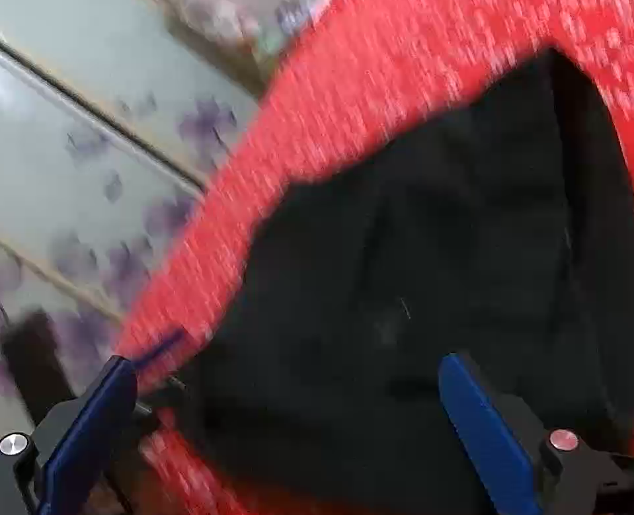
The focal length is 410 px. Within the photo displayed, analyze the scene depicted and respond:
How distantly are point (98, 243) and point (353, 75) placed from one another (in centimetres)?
143.5

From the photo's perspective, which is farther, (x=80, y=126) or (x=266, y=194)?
(x=80, y=126)

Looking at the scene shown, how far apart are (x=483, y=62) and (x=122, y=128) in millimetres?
1825

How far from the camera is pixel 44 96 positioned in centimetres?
146.3

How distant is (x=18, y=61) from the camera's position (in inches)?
54.21

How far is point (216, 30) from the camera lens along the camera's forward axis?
6.192ft

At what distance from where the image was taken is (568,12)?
0.224 meters

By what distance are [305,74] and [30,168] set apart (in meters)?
1.328

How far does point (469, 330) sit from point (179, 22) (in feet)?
8.044

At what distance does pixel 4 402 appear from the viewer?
3.796 ft

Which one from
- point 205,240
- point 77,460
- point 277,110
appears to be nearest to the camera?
point 77,460

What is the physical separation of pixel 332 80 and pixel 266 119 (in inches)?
10.66

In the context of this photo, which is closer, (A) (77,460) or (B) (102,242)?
(A) (77,460)

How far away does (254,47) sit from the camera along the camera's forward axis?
1968 mm

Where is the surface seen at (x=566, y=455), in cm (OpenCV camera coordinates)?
(5.1, 4.0, 6.4)

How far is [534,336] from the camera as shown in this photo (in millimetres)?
129

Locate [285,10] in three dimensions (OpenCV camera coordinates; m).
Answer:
(-0.140, -1.203, 1.725)

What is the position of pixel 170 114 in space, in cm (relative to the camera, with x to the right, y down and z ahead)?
(-74.0, -73.0, 189.5)

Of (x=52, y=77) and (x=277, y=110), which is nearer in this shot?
(x=277, y=110)

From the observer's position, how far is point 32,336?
0.639 ft

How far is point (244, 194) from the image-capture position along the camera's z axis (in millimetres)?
624

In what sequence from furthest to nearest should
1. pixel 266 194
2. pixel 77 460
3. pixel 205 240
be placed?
1. pixel 205 240
2. pixel 266 194
3. pixel 77 460
